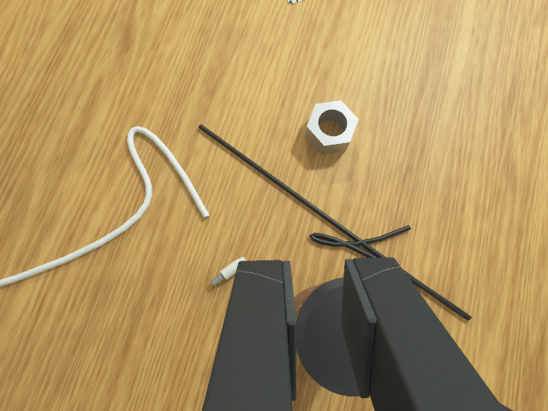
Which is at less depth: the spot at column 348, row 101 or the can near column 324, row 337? can near column 324, row 337
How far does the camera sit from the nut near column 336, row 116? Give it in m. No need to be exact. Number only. 0.34
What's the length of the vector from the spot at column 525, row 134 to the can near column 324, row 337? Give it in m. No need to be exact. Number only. 0.29
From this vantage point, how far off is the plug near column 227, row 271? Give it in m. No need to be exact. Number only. 0.31
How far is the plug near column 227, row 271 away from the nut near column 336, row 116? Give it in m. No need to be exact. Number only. 0.16
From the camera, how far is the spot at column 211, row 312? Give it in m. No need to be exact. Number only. 0.31
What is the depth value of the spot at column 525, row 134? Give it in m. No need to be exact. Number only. 0.34
